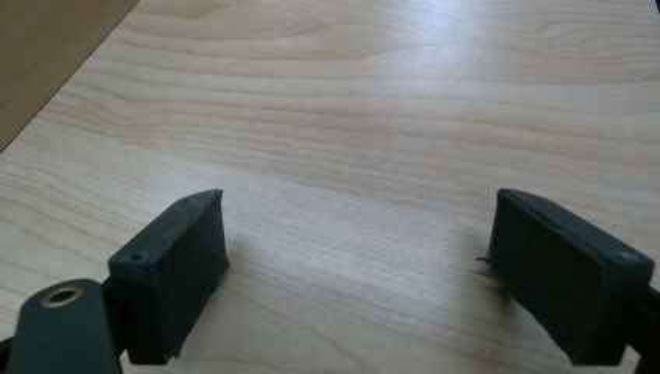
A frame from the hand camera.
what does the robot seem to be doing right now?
holding its gripper open over a table
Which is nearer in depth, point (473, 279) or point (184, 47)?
Point (473, 279).
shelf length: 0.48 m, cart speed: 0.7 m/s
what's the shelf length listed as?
0.48 m
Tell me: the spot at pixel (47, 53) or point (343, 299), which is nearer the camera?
Point (343, 299).
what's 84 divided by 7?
12
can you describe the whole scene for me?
two dark gripper fingers are spread apart above a light wood-grain surface. there's nothing between them, and a browner wooden area shows in the top left corner. some light is reflecting off the surface near the top.
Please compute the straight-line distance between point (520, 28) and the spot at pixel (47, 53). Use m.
0.200 meters.
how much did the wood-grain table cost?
i can't tell its price from a photo.
